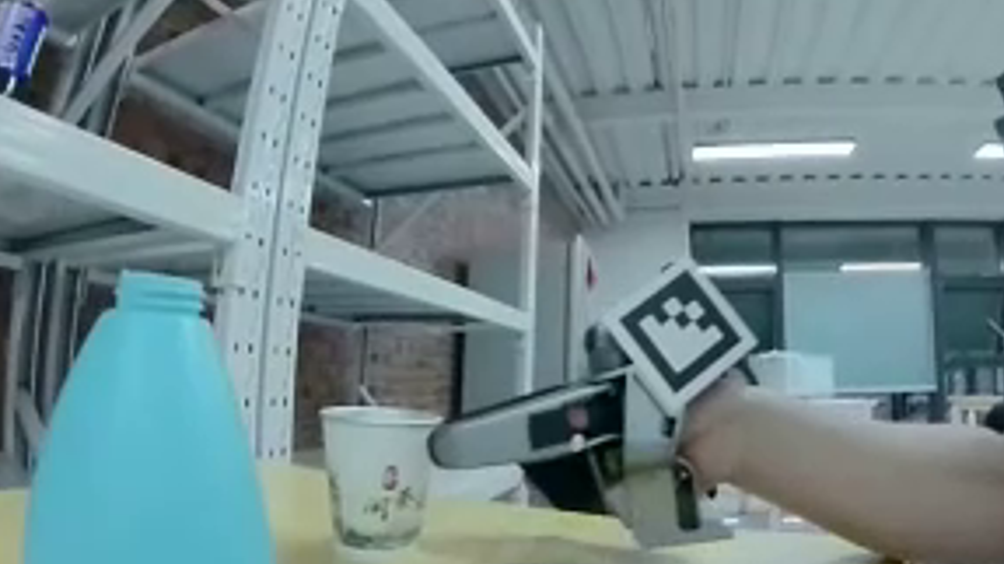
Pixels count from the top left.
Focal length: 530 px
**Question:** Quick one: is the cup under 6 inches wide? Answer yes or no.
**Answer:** yes

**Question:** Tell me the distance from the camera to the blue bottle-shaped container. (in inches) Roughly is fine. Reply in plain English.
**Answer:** Judging by eye, the blue bottle-shaped container is 5 inches from the camera.

